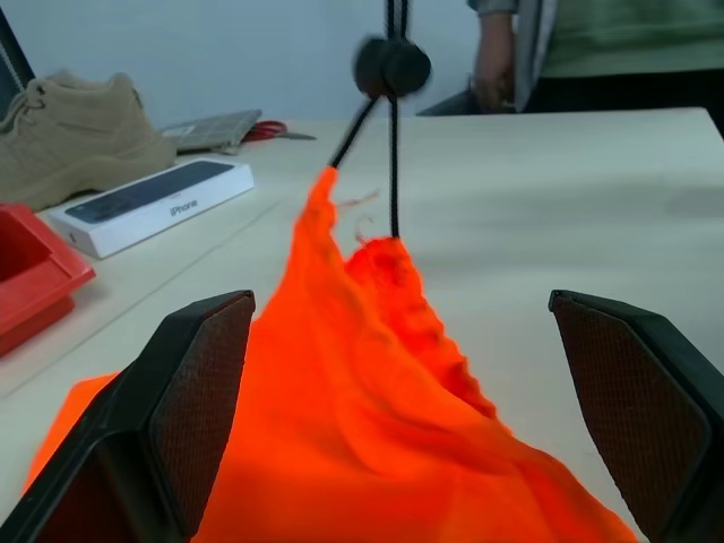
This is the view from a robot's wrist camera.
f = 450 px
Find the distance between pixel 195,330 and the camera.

7.3 cm

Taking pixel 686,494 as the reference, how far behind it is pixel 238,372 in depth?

2.8 cm

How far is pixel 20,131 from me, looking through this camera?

48.5 cm

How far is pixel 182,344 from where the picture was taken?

7.0 cm

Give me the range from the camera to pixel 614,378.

7.8 cm

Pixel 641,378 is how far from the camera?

7.1 cm

